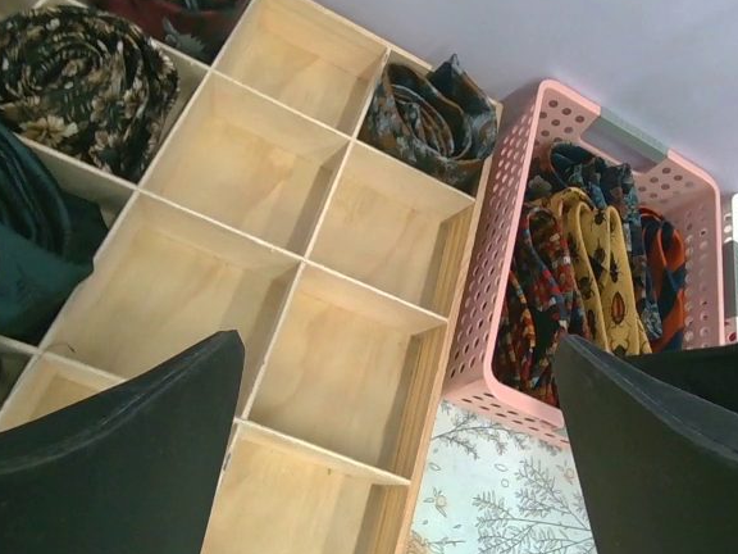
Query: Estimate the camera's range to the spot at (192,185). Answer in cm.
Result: 40.2 centimetres.
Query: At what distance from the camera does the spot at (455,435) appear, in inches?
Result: 15.9 inches.
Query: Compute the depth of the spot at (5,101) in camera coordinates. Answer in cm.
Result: 32.7 centimetres.
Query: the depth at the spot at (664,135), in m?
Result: 0.483 metres.
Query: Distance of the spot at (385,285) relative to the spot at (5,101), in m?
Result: 0.264 metres.
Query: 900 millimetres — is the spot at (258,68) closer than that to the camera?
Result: Yes.
